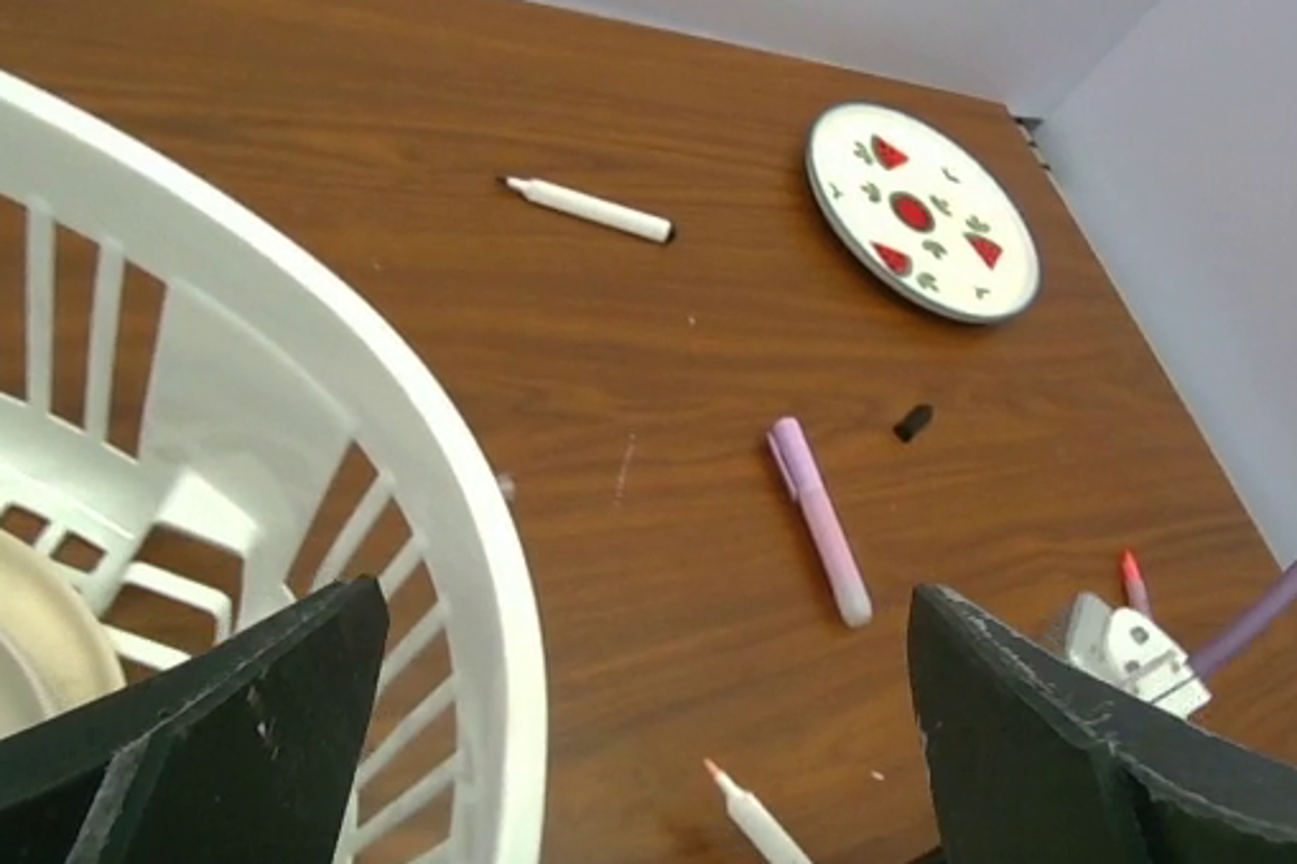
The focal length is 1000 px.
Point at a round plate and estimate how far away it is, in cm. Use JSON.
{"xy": [903, 194], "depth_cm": 74.9}
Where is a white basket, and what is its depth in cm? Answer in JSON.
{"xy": [281, 398], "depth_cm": 30.8}
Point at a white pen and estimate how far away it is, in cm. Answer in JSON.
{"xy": [554, 194], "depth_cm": 57.5}
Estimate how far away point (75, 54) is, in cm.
48.1
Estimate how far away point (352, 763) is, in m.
0.13
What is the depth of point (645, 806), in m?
0.42
